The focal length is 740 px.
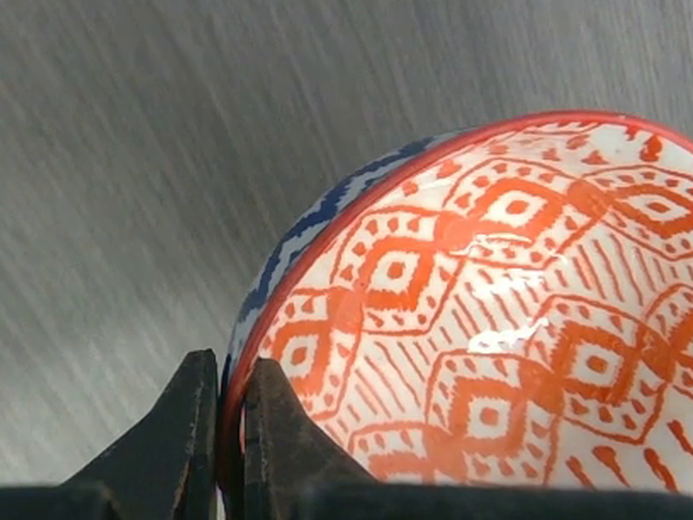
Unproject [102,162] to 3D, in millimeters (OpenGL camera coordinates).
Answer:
(-61, 24, -177)

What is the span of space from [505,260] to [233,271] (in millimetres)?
75

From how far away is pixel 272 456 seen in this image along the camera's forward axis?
91mm

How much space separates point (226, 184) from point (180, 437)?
0.107 m

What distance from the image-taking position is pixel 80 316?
187mm

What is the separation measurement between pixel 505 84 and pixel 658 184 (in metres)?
0.083

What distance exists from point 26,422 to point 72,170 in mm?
71

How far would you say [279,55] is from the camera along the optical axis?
19.0 centimetres

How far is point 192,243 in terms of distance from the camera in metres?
0.195

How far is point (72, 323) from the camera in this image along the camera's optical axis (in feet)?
0.610

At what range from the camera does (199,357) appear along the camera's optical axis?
14.0 cm

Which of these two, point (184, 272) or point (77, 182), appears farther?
point (184, 272)

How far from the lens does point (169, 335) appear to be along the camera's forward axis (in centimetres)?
20.0

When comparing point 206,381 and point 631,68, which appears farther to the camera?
point 631,68

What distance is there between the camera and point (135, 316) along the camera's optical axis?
0.635ft

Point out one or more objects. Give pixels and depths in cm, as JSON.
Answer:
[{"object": "red patterned bowl", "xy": [523, 301], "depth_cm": 17.0}]

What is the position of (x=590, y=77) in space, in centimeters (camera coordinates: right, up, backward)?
(7.3, 5.5, -23.8)

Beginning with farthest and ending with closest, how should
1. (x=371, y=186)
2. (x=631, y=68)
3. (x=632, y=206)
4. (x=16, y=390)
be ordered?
(x=631, y=68)
(x=16, y=390)
(x=632, y=206)
(x=371, y=186)
